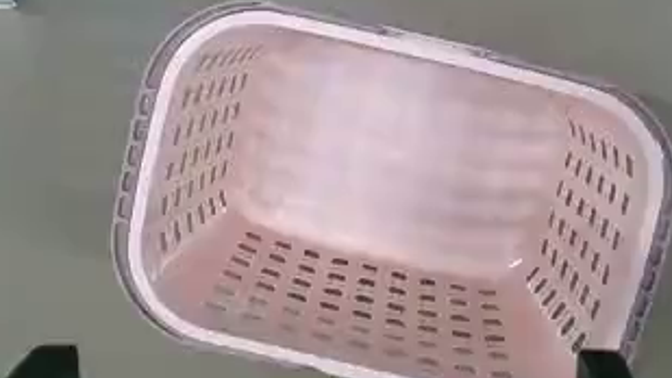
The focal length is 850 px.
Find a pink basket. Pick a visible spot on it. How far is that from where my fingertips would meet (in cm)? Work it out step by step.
Where the fingertips would meet: at (333, 361), depth ≈ 15.6 cm
Pink basket: at (390, 207), depth ≈ 63.7 cm
Ahead = object depth - fingertip depth = 63.7 - 15.6 = 48.1 cm
Right of the fingertips ≈ 1.8 cm
Down from the fingertips ≈ 3.9 cm
Total distance = √(ahead² + right² + down²) = √(48.1² + 1.8² + 3.9²) = 48.3 cm
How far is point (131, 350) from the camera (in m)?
0.663
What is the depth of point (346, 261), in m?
0.622
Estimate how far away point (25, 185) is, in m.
0.650
